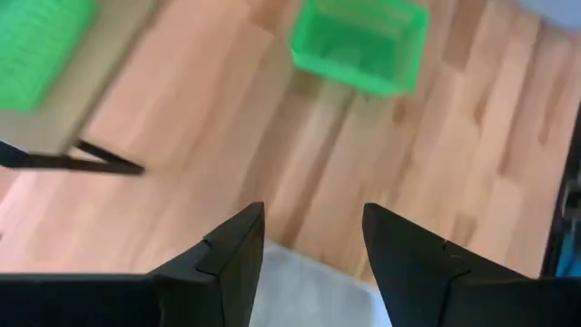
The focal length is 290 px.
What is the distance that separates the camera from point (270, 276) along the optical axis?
0.340m

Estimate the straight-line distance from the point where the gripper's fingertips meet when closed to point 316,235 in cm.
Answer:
25.5

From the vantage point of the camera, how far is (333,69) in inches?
13.60

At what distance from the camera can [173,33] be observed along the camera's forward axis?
371mm

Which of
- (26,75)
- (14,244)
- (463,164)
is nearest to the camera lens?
(26,75)

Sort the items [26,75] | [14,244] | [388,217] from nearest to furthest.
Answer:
[388,217], [26,75], [14,244]

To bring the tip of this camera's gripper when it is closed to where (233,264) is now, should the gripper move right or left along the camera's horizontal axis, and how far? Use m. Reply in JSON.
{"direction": "left", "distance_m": 0.023}

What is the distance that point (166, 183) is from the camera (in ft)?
1.120

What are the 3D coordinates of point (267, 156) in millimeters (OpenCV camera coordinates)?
(-31, -12, 362)

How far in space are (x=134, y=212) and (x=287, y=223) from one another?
0.574ft

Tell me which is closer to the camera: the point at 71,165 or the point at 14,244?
the point at 71,165

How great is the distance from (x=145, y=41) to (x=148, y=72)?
0.136 feet

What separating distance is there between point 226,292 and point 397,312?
5.0cm

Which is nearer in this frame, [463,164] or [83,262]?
[83,262]

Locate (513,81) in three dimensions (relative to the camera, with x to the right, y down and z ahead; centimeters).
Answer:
(32.6, -12.5, 42.9)

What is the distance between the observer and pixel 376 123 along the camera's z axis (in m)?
0.389

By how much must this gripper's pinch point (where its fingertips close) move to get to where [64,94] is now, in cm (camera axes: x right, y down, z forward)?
(-16.6, -6.9, 9.0)

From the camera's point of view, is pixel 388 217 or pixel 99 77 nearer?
pixel 388 217

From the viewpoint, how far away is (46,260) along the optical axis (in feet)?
1.023

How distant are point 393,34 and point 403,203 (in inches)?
9.05

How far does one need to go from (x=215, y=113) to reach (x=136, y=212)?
0.146 metres

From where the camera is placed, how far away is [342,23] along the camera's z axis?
0.401m

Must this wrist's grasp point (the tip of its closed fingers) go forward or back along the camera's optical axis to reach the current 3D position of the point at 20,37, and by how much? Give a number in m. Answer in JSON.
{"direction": "forward", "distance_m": 0.047}

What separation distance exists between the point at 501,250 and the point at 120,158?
1.611ft

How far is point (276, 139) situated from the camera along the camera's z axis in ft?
1.205

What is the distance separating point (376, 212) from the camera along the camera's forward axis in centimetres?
9.6

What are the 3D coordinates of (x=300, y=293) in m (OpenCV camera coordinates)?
(0.009, 0.148, 0.341)
